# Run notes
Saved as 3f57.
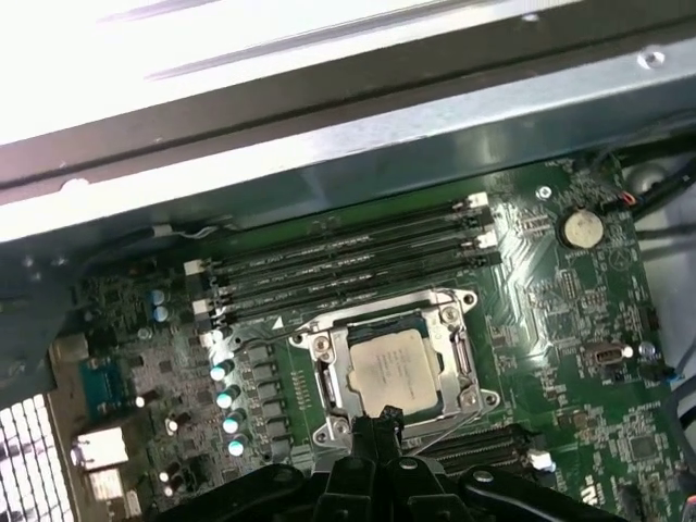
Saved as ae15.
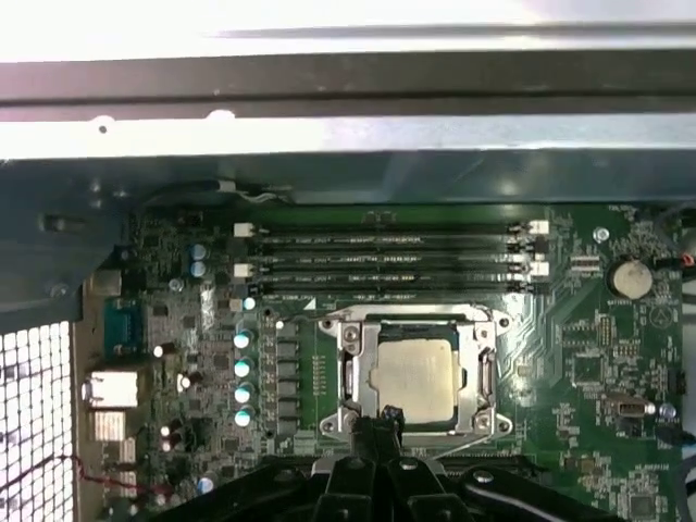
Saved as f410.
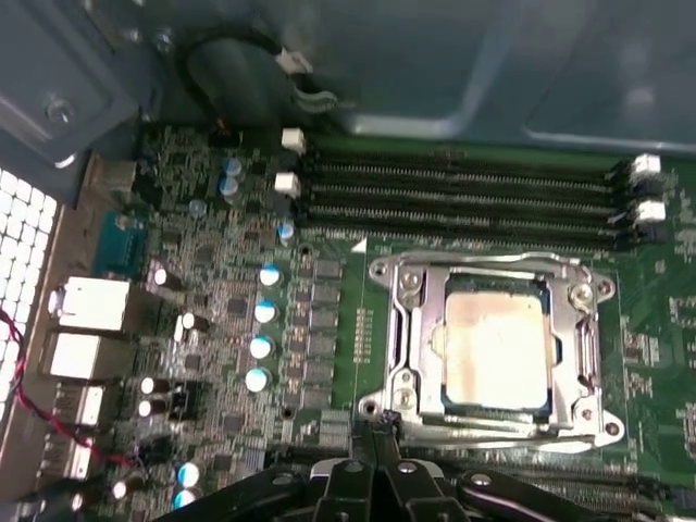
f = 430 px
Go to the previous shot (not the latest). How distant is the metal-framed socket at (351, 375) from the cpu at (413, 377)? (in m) Approx. 0.032 m.
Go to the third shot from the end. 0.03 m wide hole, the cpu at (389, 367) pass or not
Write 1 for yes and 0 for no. 0
